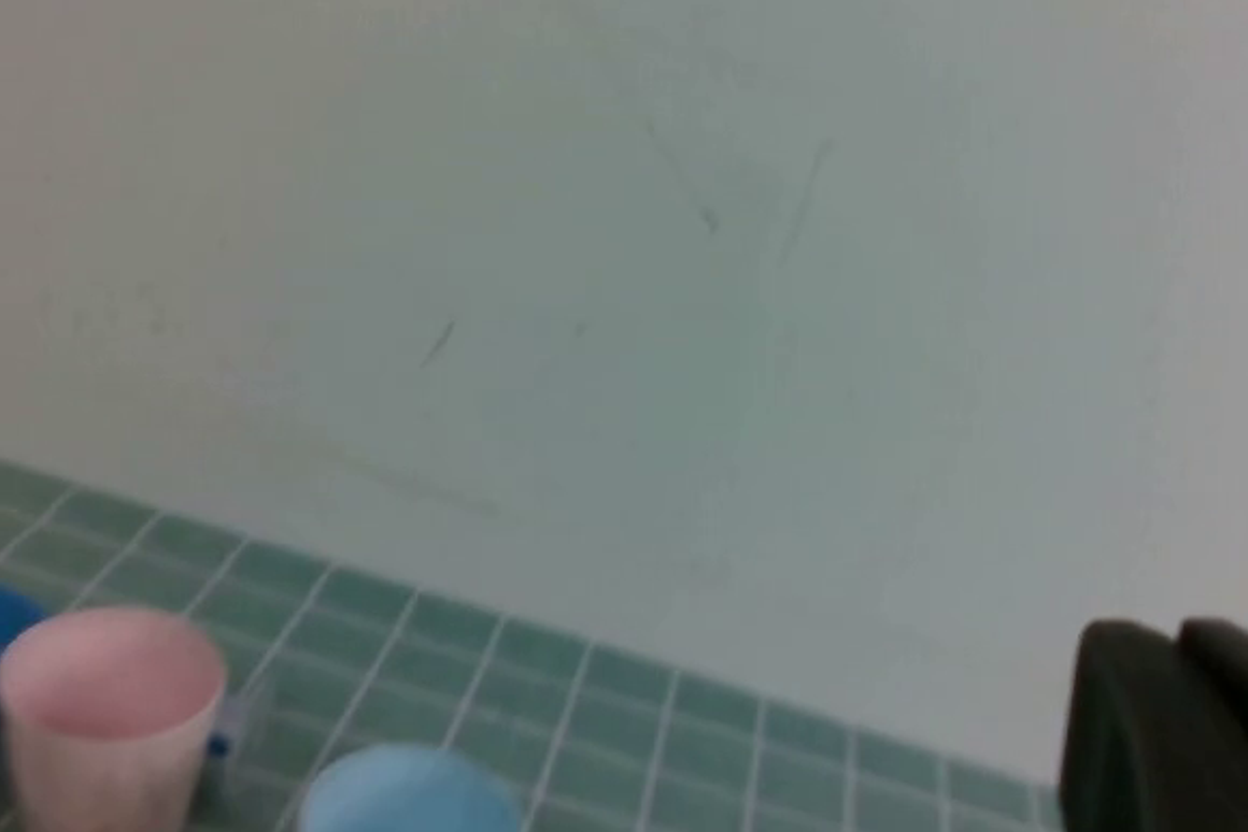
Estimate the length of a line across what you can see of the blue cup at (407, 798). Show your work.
Real span ~ 7.7 cm
Edges: (302, 798), (515, 798)
Span in pixels = 515 - 302 = 213 px
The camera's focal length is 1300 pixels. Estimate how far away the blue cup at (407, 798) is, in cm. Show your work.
Depth = focal length * real span / span in pixels = 1300 * 7.7 / 213 = 47.0 cm
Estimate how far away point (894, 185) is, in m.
0.60
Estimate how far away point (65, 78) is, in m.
0.65
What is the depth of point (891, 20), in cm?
57.1
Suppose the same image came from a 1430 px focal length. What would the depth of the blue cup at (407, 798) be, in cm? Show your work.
Depth = focal length * real span / span in pixels = 1430 * 7.7 / 213 = 51.7 cm
